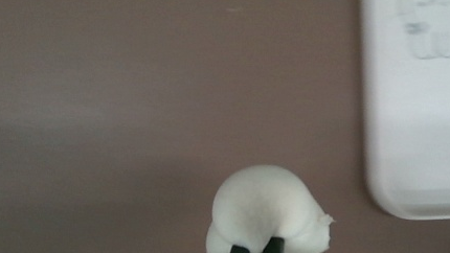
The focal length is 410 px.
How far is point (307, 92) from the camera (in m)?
0.310
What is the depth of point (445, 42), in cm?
30.9
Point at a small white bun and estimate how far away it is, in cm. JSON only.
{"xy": [265, 212], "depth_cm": 16.1}
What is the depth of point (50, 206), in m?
0.306
